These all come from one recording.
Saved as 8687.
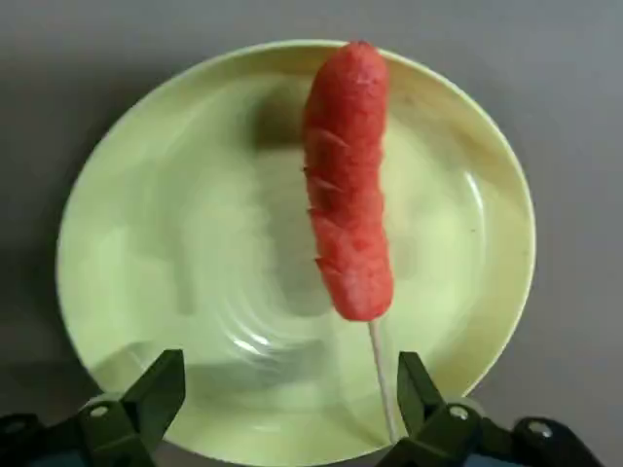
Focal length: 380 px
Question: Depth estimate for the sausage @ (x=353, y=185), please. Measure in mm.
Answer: 122

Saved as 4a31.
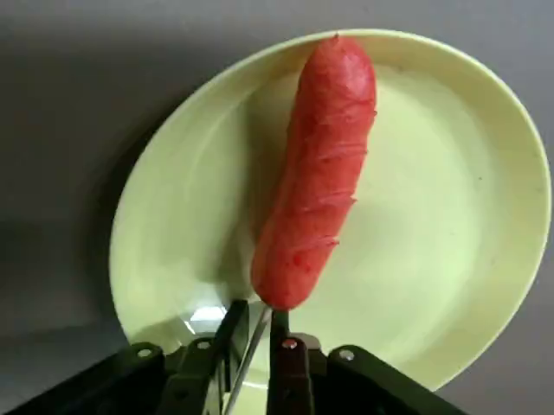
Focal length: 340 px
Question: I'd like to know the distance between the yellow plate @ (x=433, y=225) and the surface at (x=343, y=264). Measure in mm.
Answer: 45

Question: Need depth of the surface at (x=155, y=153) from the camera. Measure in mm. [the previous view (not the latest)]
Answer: 134

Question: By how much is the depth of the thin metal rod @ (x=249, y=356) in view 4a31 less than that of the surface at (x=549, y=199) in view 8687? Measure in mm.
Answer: 25

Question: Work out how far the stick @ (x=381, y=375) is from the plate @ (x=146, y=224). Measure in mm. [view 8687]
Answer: 122

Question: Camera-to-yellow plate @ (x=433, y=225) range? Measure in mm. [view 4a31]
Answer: 154

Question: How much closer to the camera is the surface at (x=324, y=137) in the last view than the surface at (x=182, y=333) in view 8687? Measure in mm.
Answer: 64

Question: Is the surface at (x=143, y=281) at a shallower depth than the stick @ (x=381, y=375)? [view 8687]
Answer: yes

